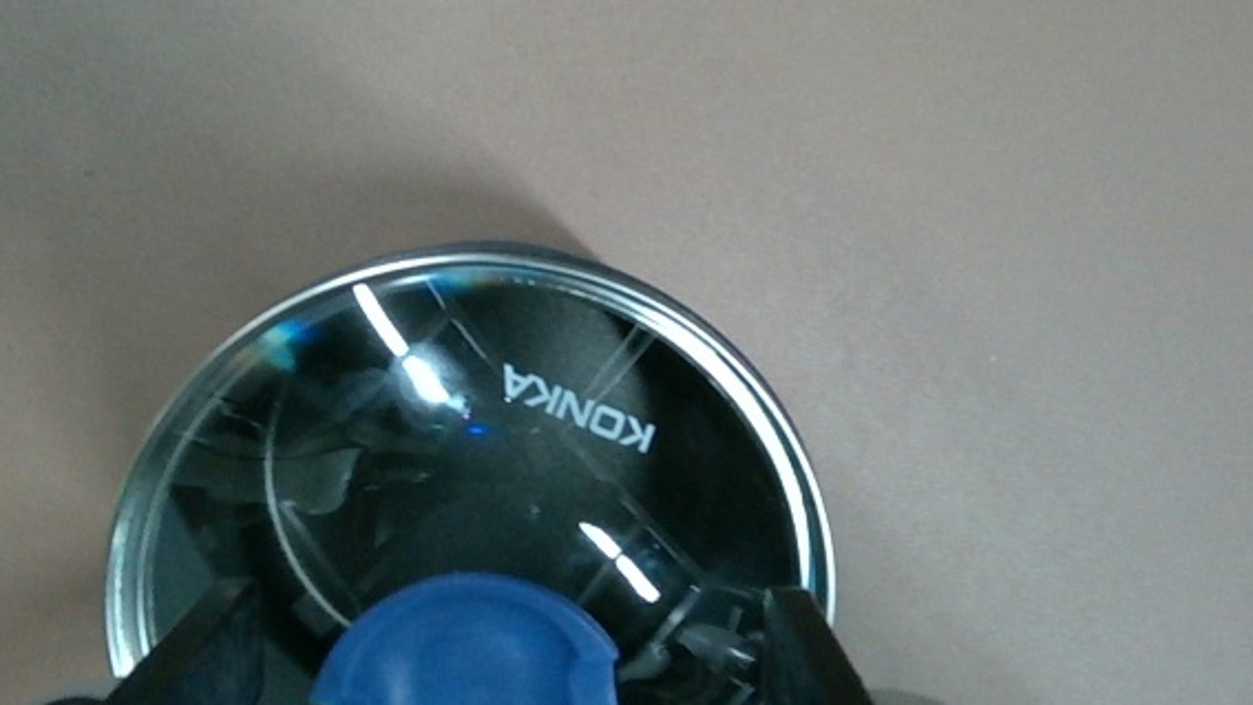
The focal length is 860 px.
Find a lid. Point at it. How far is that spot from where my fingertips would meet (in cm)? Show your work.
Where the fingertips would meet: at (514, 636), depth ≈ 16.4 cm
Lid: at (480, 407), depth ≈ 21.5 cm
Forward = object depth − fingertip depth = 21.5 − 16.4 = 5.1 cm
Right of the fingertips ≈ -1.2 cm
Down from the fingertips ≈ -3.8 cm
Straight-line distance = √(forward² + right² + down²) = √(5.1² + (-1.2)² + (-3.8)²) = 6.5 cm
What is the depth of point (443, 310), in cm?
20.2
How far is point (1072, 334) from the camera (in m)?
0.293
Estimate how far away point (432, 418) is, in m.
0.214
